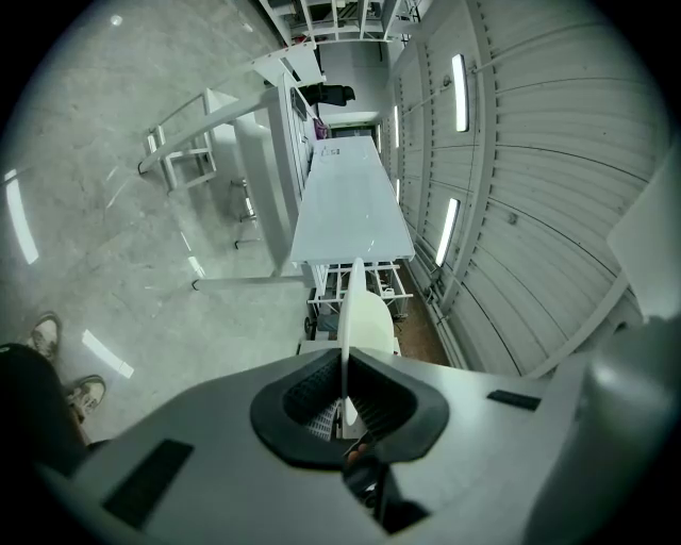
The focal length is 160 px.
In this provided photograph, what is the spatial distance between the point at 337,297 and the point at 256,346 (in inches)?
71.48

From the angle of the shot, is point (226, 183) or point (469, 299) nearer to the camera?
point (226, 183)

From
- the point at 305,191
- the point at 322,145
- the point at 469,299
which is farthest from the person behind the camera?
the point at 469,299

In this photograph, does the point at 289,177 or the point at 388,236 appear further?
the point at 289,177

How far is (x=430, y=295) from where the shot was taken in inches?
127.74

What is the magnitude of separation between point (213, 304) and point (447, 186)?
396.7cm

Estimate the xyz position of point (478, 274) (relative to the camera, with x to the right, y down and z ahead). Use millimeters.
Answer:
(2199, 59, 2143)

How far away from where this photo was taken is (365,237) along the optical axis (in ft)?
1.043

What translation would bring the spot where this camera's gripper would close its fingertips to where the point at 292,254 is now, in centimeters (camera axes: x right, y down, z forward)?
(-10.7, -8.4, 20.2)

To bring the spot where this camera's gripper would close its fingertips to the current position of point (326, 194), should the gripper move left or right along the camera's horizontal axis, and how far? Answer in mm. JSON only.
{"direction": "left", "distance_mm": 49}

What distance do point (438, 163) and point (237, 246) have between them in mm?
3943

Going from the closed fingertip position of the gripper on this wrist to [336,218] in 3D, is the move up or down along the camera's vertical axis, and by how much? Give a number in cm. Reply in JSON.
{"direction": "up", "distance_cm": 16.9}

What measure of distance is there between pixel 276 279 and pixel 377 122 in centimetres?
634.8

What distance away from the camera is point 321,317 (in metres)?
2.826

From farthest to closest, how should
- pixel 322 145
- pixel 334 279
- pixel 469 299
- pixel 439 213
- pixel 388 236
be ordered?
pixel 334 279 > pixel 439 213 > pixel 469 299 > pixel 322 145 > pixel 388 236

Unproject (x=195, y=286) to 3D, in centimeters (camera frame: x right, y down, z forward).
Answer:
(-87.3, 9.8, 76.2)

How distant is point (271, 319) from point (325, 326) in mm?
1272

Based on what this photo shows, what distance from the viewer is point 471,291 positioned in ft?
7.642

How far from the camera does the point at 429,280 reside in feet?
11.201

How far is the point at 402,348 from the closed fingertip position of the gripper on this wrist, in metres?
3.261

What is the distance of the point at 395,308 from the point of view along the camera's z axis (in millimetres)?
3462

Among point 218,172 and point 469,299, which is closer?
point 218,172

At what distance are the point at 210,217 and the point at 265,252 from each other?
752 mm

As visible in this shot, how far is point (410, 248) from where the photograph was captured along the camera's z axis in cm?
29.5

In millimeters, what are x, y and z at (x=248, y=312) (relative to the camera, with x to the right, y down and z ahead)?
(-826, 372, 1287)

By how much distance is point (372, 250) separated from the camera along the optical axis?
302 millimetres

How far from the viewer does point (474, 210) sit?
1.853 meters
